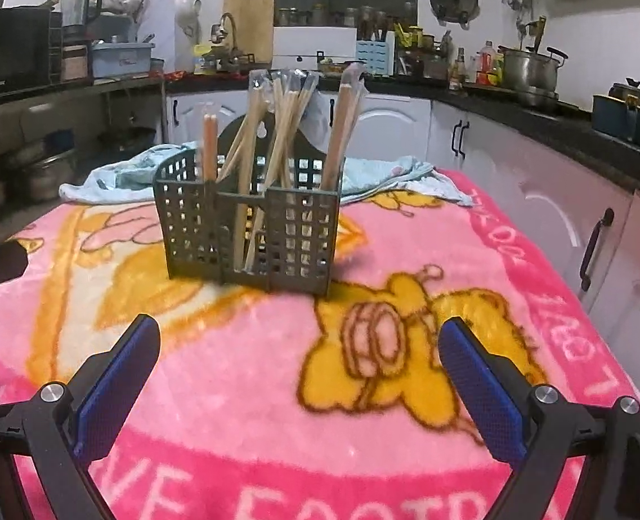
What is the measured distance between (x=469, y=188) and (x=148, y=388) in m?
0.66

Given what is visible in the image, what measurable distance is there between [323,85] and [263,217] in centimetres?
127.4

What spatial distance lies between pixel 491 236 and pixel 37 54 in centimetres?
121.8

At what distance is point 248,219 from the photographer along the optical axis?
0.32 metres

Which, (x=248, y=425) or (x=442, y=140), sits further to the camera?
(x=442, y=140)

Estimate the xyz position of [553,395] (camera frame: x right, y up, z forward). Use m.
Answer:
(0.060, -0.036, 0.069)

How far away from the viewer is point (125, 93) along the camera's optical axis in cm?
139.5

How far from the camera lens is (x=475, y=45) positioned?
1592 millimetres

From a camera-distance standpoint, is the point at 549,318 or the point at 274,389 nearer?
the point at 274,389

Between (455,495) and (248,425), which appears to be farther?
(248,425)

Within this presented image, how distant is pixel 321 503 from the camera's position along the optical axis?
161 millimetres

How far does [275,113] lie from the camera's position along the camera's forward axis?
319 mm

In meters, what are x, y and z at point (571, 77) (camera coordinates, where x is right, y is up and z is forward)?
(1.065, 0.710, 1.000)

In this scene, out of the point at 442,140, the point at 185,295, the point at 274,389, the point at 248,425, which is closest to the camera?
the point at 248,425

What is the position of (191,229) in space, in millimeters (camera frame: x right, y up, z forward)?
(-125, 28, 318)

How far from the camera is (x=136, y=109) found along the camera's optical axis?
1442 mm

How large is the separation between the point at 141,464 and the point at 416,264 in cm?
33.6

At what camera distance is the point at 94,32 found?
38.22 inches

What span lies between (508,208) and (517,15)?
1476mm

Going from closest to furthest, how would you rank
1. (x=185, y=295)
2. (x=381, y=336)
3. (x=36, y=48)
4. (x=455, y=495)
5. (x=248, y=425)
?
(x=455, y=495) < (x=248, y=425) < (x=381, y=336) < (x=185, y=295) < (x=36, y=48)

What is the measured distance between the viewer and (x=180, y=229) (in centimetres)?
32.0

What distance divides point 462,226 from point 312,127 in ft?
3.73

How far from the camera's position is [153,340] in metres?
0.10
